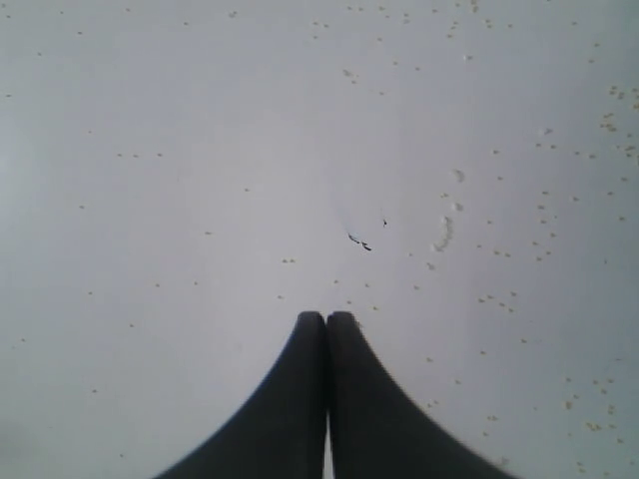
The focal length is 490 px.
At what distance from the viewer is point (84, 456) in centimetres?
28.9

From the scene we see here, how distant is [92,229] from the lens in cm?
29.2

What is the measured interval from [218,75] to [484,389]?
217 millimetres

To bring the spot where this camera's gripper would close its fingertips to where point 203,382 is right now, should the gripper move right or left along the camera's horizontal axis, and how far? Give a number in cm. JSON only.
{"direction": "left", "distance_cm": 6.5}

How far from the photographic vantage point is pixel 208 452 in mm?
64

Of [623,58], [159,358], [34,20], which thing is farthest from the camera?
[34,20]

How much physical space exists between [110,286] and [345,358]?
23.4 centimetres

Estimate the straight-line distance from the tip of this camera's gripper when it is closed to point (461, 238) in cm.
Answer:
14.6

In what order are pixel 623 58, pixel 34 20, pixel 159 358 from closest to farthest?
pixel 623 58 < pixel 159 358 < pixel 34 20

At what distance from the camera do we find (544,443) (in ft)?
0.772

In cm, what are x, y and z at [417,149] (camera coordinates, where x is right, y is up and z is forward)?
(5.1, 3.5, 25.2)

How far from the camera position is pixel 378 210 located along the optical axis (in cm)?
25.6

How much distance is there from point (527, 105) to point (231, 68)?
15.8 centimetres

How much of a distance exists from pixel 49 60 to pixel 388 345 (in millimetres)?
262

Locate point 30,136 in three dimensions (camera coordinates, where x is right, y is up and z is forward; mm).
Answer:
(-176, 50, 303)

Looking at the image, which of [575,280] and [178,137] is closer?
[575,280]

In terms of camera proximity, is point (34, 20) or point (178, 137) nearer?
point (178, 137)

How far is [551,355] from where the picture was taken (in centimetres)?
23.6

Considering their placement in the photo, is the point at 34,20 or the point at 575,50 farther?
the point at 34,20

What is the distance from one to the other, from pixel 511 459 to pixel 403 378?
61 mm

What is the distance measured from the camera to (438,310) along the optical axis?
0.812ft

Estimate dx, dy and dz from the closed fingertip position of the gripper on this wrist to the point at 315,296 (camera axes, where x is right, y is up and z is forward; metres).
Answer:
(-0.003, -0.011, 0.142)

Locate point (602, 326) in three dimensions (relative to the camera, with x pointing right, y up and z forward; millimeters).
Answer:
(133, -51, 231)

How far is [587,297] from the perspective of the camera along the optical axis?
0.765 ft

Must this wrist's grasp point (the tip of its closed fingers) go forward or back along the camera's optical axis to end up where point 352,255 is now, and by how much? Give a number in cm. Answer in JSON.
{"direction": "forward", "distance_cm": 13.8}

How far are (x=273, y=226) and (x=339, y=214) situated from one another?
0.038m

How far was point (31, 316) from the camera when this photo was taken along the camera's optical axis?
0.980 ft
